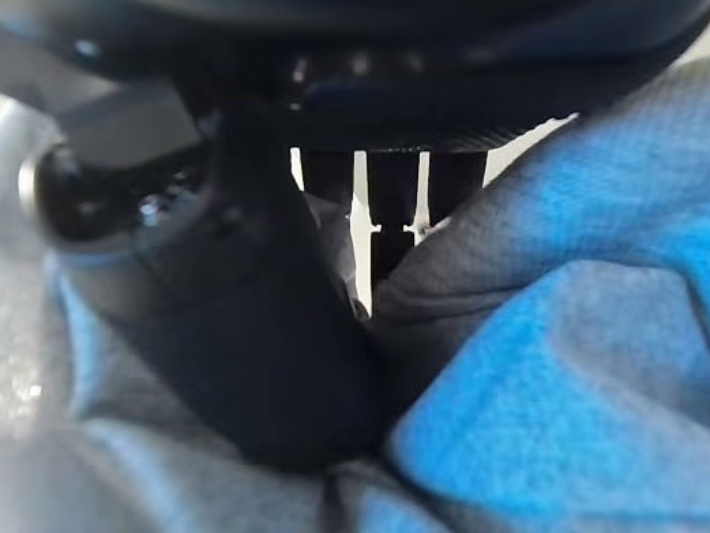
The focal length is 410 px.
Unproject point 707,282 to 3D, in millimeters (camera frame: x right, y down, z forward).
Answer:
(47, 2, 53)

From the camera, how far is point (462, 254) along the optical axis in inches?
2.85

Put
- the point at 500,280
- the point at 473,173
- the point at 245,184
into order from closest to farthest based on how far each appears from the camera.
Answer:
the point at 245,184 < the point at 500,280 < the point at 473,173

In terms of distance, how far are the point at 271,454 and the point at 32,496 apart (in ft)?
0.104

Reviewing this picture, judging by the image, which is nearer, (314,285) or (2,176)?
(314,285)

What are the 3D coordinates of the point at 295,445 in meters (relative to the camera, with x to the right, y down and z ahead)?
(-0.010, 0.029, 0.066)

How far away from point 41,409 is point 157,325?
31 millimetres

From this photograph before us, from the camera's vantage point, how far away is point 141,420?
64 mm

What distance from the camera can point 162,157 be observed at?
4.8cm

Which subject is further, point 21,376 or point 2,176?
point 2,176

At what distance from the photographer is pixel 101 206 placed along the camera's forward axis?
0.049 meters

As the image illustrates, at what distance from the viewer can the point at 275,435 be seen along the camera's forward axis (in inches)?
2.53

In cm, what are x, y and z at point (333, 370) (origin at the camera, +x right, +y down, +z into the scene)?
(-0.3, 1.6, 6.4)

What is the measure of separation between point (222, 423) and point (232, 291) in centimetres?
2.4

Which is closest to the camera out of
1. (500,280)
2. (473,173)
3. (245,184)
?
(245,184)

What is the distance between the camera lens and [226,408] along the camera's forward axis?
0.061 metres

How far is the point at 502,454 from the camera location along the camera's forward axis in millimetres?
56

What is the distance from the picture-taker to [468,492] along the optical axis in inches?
2.27

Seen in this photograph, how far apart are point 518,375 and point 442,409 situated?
13mm

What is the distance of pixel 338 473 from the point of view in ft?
0.223

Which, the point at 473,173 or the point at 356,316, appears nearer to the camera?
the point at 356,316

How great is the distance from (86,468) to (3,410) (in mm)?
19

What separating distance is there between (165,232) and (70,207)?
0.039 ft
